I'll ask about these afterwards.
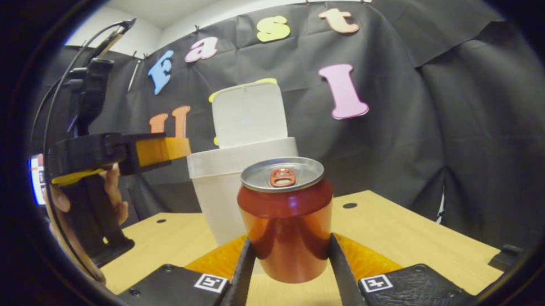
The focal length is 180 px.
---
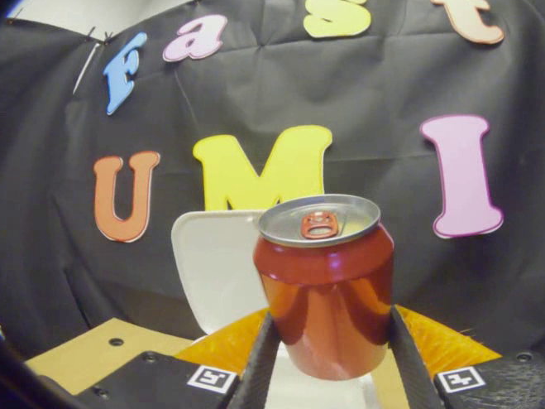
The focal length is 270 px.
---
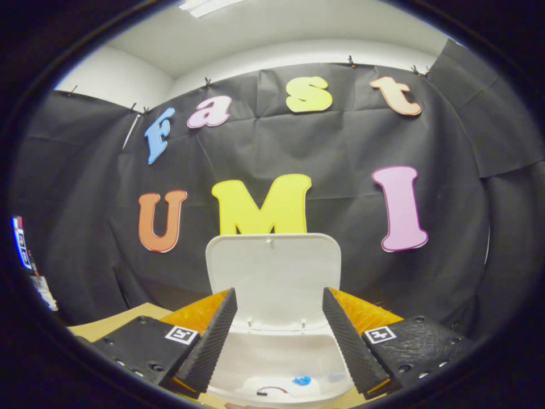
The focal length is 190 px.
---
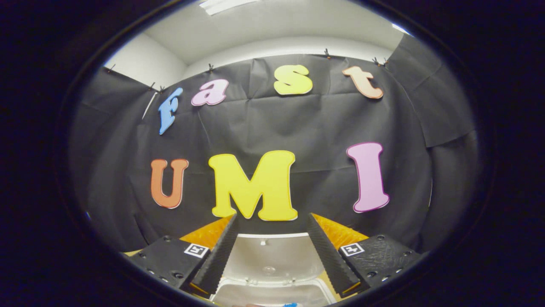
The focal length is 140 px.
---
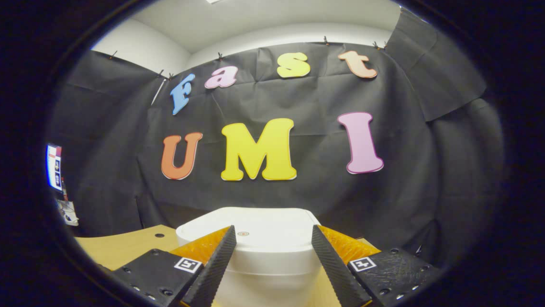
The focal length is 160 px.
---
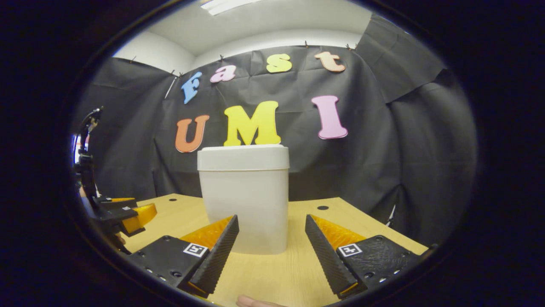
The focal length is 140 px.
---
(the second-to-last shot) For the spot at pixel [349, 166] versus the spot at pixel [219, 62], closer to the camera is the spot at pixel [349, 166].
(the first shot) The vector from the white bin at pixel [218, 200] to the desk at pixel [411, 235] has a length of 424 millimeters.
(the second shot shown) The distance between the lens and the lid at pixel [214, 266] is 262 millimeters.
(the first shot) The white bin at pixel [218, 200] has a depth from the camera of 278 millimeters.
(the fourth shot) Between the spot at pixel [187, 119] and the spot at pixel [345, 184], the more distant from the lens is the spot at pixel [187, 119].
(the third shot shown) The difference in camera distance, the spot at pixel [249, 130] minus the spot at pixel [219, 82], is -105 millimeters.
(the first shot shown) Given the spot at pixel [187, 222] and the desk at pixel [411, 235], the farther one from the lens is the spot at pixel [187, 222].
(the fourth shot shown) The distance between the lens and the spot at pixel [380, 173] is 403 millimeters.
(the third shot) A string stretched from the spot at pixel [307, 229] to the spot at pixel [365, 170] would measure 282 millimeters.
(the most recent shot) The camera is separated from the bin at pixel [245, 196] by 241 millimeters.
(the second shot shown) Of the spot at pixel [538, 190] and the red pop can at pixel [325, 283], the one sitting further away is the spot at pixel [538, 190].
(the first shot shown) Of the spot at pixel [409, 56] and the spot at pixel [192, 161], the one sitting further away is the spot at pixel [409, 56].
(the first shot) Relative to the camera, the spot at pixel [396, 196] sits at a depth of 671 millimeters.
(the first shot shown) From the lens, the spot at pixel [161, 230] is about 601 millimeters away.
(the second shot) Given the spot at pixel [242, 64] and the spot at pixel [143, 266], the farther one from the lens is the spot at pixel [143, 266].
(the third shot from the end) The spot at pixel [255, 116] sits 536 millimeters from the camera.
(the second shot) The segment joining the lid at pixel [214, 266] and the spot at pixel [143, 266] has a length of 583 millimeters.
